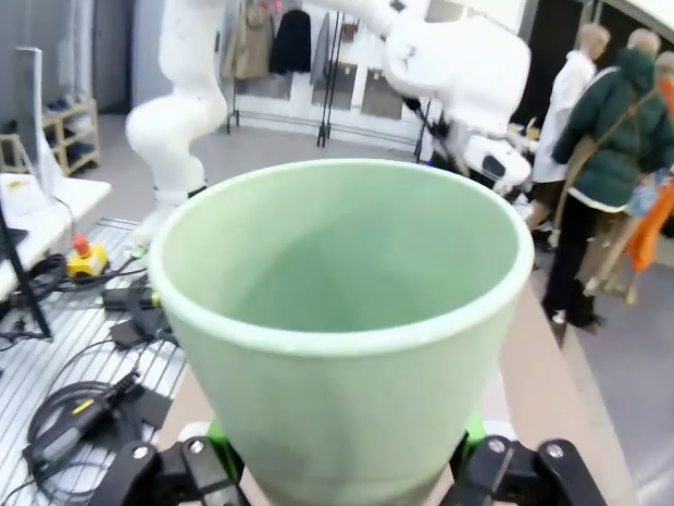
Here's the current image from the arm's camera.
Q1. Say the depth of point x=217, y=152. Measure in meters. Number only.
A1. 3.34

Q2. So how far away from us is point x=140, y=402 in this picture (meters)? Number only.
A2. 0.56

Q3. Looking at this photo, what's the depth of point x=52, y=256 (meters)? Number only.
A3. 0.76

